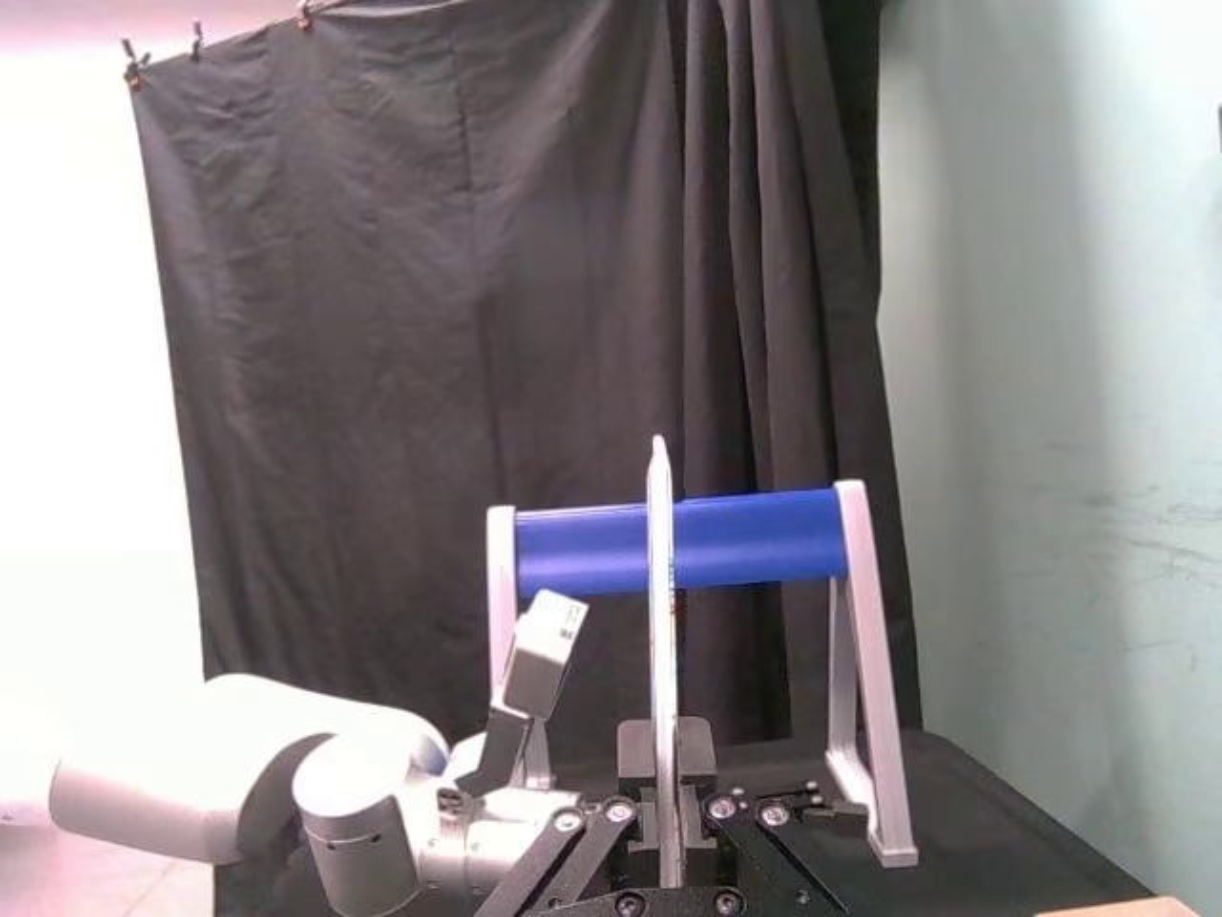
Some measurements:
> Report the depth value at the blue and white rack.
0.554 m
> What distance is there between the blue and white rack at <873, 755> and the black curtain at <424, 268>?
1.106 m
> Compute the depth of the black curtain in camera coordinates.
1.336 m
